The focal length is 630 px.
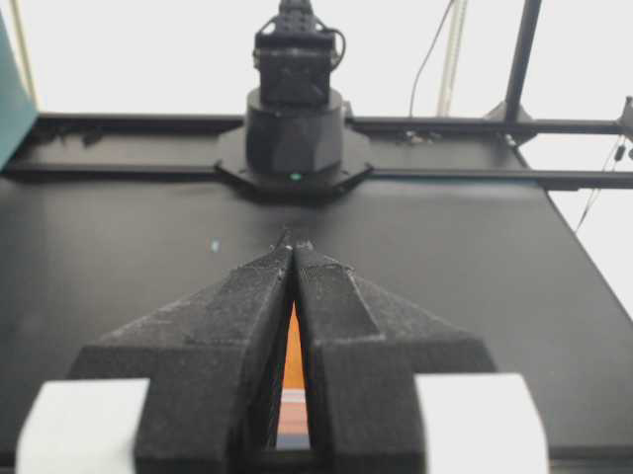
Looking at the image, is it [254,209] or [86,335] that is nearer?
[86,335]

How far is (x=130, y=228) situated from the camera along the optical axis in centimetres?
73.0

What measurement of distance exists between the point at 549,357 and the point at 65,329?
435 millimetres

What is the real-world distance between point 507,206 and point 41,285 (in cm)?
55.3

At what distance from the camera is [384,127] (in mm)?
1031

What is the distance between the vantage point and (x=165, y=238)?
28.06 inches

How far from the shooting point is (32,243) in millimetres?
702

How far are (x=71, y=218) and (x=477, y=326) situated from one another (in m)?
0.480

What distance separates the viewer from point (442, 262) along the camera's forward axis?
0.678 metres

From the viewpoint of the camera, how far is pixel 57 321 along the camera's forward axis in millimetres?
584

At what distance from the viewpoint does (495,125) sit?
40.72 inches

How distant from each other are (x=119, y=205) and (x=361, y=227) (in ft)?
0.987

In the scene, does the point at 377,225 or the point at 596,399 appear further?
the point at 377,225

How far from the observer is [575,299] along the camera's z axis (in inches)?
24.63

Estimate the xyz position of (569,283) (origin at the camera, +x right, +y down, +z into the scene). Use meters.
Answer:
(0.273, 0.053, 0.649)

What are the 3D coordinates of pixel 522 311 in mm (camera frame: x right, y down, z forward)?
(210, 76, 607)

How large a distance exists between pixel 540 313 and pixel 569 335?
0.036 meters

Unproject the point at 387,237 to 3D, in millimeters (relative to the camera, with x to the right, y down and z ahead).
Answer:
(94, 5, 720)

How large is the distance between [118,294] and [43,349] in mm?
92

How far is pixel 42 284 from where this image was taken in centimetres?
63.3

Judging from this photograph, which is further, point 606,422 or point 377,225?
point 377,225
